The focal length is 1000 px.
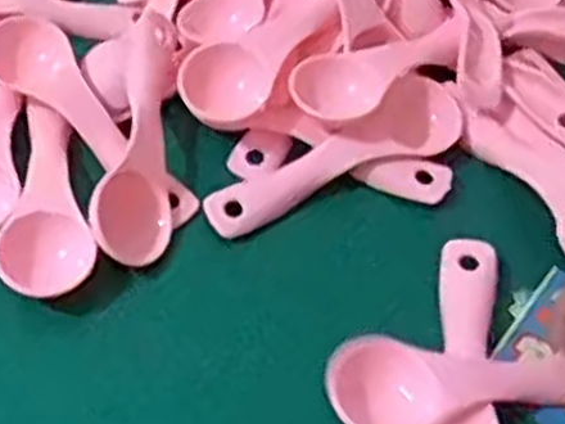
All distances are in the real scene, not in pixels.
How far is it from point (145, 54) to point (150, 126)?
0.109 feet

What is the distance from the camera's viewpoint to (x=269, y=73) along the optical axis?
0.396 meters

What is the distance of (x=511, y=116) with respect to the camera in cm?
41.6

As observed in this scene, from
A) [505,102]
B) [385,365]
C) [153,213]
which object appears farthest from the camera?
[505,102]

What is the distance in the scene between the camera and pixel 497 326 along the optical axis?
37.5 cm

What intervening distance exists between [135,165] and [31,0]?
0.335 feet

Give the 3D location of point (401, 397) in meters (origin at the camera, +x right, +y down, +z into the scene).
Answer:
(0.038, 0.060, 0.331)

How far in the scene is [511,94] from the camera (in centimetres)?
41.9

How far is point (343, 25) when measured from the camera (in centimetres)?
41.4

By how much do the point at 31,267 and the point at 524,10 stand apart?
23.9cm

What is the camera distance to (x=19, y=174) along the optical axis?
1.237 ft

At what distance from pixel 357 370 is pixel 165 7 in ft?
0.606

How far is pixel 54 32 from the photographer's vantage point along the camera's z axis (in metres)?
0.407

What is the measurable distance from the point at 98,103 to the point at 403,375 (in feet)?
0.532

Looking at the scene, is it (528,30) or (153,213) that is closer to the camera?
(153,213)

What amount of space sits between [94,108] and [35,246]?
0.219 feet

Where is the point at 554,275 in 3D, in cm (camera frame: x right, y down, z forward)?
(10.1, 2.4, 38.7)

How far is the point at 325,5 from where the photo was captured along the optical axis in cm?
41.5

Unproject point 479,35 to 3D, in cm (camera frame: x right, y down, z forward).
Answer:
(8.1, -7.3, 42.1)

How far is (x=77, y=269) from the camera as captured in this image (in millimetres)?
359

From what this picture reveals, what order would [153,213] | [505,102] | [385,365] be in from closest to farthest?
[385,365], [153,213], [505,102]

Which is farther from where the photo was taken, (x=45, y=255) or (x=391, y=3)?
(x=391, y=3)
